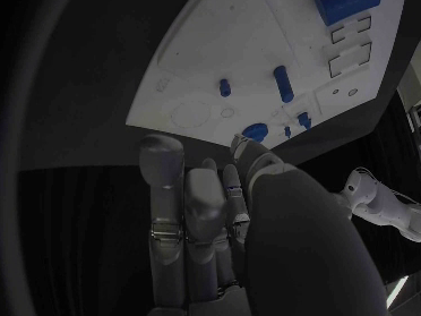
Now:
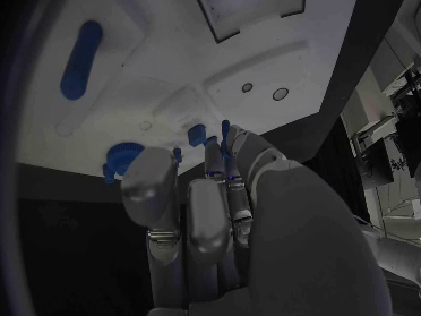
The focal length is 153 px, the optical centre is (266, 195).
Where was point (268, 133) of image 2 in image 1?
[341, 115]
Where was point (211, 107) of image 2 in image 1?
[314, 103]
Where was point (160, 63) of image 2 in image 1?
[298, 83]
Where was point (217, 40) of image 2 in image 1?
[331, 76]
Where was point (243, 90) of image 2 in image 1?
[333, 93]
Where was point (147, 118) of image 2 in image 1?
[278, 109]
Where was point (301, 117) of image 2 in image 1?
[364, 103]
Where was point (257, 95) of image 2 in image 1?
[340, 95]
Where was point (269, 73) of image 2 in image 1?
[348, 83]
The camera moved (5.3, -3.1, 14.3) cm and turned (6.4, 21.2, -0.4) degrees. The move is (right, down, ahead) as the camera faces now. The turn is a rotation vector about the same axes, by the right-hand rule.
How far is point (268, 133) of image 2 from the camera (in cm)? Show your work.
In image 1: (341, 115)
Lens distortion: too large to triangulate
Estimated depth ≈ 29.5 cm
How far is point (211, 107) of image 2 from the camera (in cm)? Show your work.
In image 1: (314, 103)
Lens distortion: too large to triangulate
Estimated depth ≈ 16.3 cm
